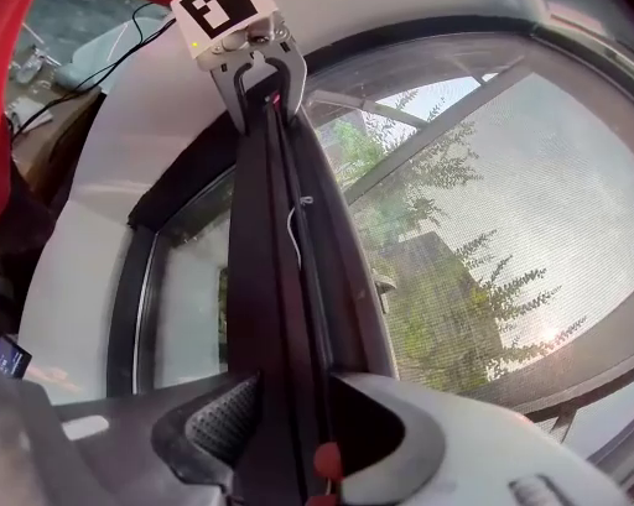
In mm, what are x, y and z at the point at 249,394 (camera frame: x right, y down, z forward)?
(-32, 68, 73)

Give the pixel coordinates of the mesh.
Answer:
(520,210)

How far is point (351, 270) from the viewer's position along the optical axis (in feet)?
0.380

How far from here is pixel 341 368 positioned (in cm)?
9.6

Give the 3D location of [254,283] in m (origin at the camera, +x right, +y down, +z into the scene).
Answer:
(-0.045, 0.022, 0.130)

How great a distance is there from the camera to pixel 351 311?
0.107 meters

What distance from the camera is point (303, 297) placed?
0.370ft

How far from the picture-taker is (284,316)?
11.1 cm

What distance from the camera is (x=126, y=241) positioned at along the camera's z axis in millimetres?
504

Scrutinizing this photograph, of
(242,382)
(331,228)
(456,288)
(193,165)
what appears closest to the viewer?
(242,382)

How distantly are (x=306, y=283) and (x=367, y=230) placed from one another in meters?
0.471

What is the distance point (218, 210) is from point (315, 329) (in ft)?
2.035

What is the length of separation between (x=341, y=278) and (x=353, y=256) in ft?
0.053

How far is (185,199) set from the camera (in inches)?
20.55

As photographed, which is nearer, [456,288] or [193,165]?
[456,288]

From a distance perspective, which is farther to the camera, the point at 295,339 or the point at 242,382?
the point at 295,339

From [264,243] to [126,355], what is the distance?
0.660 meters

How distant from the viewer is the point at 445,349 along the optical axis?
33.8 cm
